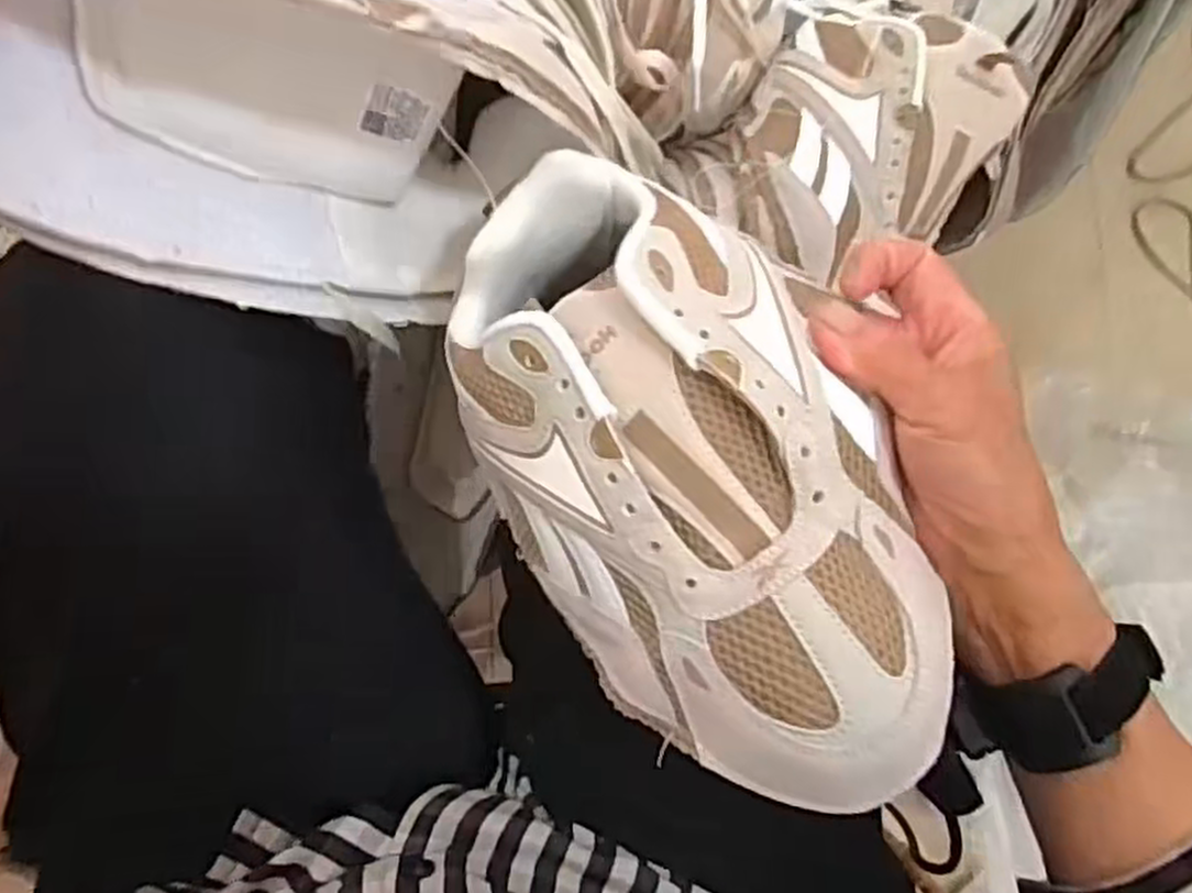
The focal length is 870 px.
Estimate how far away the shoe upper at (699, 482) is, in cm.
30.8
